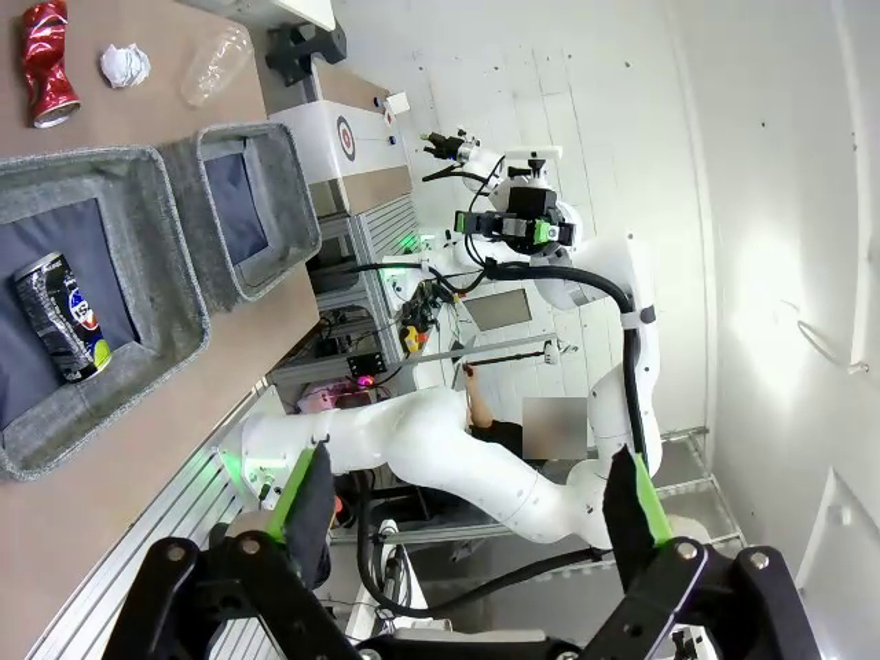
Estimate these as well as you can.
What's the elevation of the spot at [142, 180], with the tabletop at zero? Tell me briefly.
Measured up from the tabletop, the spot at [142, 180] is at 52 millimetres.
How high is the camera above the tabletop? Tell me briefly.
The lens's height over the tabletop is 411 millimetres.
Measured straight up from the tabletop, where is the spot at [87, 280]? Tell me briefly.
Measured up from the tabletop, the spot at [87, 280] is at 0 millimetres.
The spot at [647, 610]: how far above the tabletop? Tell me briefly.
Measured up from the tabletop, the spot at [647, 610] is at 426 millimetres.
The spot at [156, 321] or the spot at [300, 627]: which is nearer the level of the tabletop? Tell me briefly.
Of the spot at [156, 321] and the spot at [300, 627], the spot at [156, 321] is lower.
